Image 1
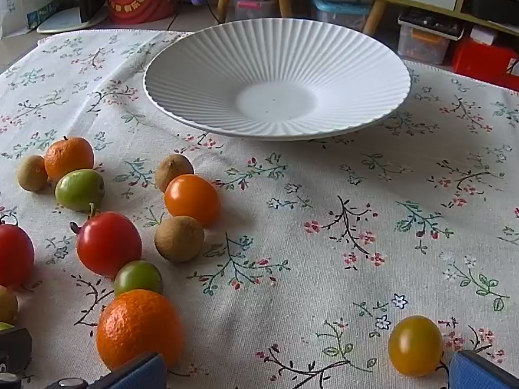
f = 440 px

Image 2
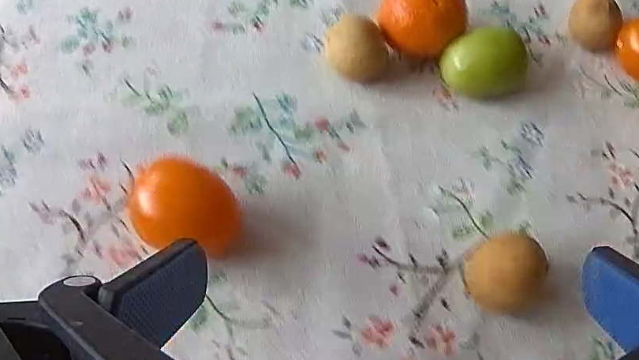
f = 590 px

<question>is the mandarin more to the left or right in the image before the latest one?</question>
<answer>left</answer>
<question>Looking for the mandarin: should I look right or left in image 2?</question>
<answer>right</answer>
